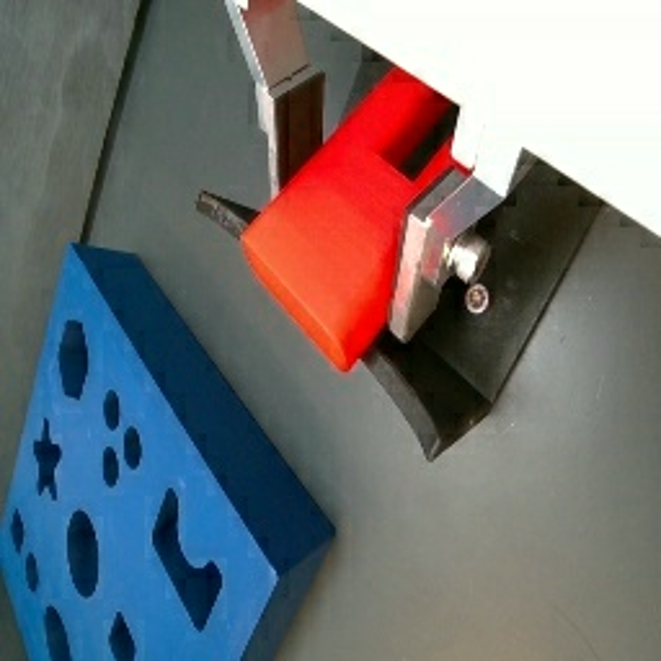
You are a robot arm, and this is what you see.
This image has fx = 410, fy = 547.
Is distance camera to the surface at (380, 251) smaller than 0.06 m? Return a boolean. False
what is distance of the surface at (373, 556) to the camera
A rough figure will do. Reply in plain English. The estimated depth of the surface at (373, 556) from the camera is 0.20 m.
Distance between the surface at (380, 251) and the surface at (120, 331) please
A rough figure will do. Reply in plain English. In the real scene, the surface at (380, 251) and the surface at (120, 331) are separated by 0.18 m, point to point.
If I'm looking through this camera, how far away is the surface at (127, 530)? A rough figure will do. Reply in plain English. Along the camera's viewing axis, the surface at (127, 530) is 0.24 m out.
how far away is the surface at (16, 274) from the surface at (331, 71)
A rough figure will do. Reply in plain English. The segment joining the surface at (331, 71) and the surface at (16, 274) has a length of 0.31 m.
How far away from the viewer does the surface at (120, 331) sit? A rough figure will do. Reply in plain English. The surface at (120, 331) lies at roughly 0.24 m from the camera.
